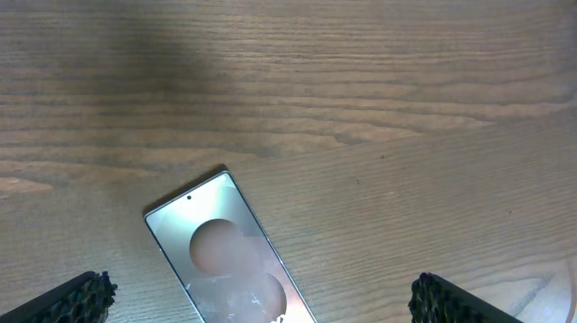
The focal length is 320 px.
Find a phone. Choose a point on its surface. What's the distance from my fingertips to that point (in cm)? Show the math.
Where the fingertips would meet: at (258, 292), depth ≈ 9.5 cm
Phone: at (217, 249), depth ≈ 25.6 cm
Forward = object depth − fingertip depth = 25.6 − 9.5 = 16.1 cm
Right of the fingertips ≈ -3.4 cm
Down from the fingertips ≈ 2.2 cm
Straight-line distance = √(forward² + right² + down²) = √(16.1² + (-3.4)² + 2.2²) = 16.6 cm
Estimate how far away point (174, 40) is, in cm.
27.7
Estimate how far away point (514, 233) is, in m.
0.35
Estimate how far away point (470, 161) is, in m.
0.35
